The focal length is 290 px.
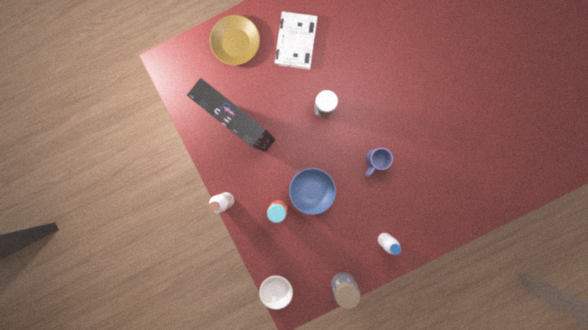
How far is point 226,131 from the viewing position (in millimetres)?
1001

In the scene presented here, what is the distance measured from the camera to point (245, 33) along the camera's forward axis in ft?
3.27

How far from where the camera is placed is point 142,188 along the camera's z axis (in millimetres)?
1636

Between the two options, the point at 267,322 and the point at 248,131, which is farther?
the point at 267,322

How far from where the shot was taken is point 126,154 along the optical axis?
64.49 inches

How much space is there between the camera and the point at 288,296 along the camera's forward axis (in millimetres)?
978

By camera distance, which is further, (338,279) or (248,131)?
(338,279)

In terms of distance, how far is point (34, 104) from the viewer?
1649mm

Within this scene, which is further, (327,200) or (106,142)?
(106,142)

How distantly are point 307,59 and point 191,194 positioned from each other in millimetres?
1042

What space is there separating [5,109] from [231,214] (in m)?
1.64

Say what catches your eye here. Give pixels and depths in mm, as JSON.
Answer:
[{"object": "mug", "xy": [378, 160], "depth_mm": 987}, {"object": "bowl", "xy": [275, 292], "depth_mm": 993}, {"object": "jar", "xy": [345, 291], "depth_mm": 890}]

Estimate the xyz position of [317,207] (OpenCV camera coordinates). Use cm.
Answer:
(7.8, 14.2, 97.4)

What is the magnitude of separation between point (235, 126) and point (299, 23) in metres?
0.50

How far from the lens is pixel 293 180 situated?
953 millimetres

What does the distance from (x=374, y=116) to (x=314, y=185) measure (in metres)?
0.31

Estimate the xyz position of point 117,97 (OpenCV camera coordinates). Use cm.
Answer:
(-99.8, -38.3, 163.9)

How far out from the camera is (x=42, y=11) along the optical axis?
5.409 ft
